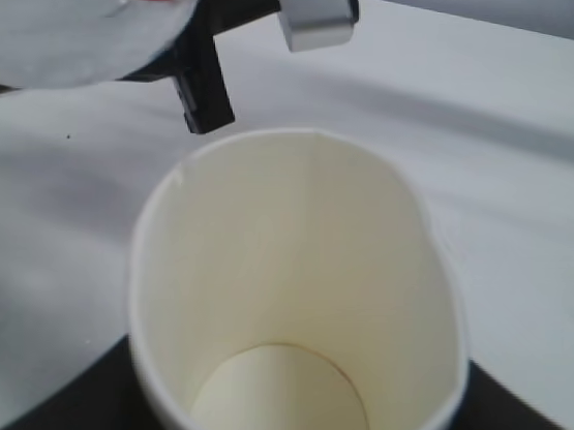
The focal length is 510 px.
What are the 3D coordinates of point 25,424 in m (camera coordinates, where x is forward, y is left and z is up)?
(0.074, 0.037, -0.030)

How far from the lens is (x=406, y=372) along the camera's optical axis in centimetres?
10.8

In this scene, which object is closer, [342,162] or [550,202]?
[342,162]

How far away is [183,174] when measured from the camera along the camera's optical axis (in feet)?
0.355

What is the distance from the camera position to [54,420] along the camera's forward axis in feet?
0.245

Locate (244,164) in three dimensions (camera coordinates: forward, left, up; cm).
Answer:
(11.9, 1.0, 1.2)

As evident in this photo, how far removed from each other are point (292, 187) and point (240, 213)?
0.015 metres

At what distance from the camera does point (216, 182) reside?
4.60 inches

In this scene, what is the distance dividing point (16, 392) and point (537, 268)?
10.62 inches

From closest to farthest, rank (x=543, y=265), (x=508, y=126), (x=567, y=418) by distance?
(x=567, y=418) < (x=543, y=265) < (x=508, y=126)

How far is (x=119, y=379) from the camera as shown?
0.284 feet

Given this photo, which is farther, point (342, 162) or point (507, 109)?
point (507, 109)

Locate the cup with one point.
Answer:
(291,309)

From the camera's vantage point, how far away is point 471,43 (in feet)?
1.931

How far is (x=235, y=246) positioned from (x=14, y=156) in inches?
10.57

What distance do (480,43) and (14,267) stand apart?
1.762ft

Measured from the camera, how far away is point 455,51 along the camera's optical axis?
0.565 meters

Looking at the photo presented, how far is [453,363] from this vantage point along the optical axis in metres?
0.093
